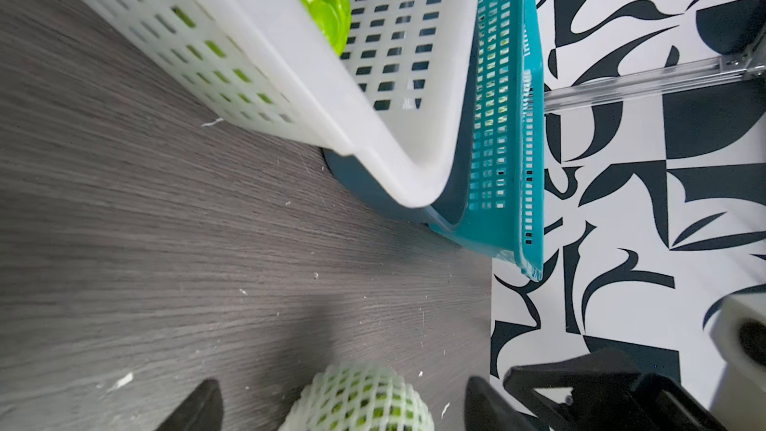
| the white basket at 278,61 horizontal side vs hand | left |
